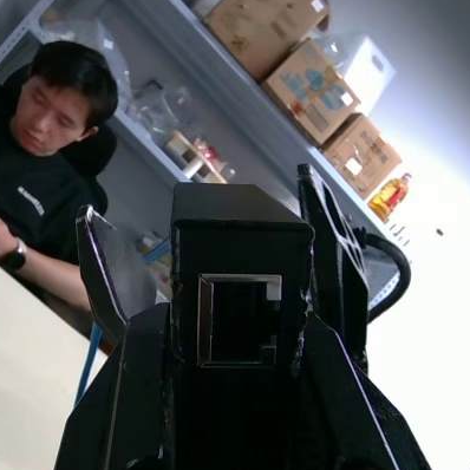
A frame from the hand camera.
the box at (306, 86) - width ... 25cm
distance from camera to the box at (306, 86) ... 136cm
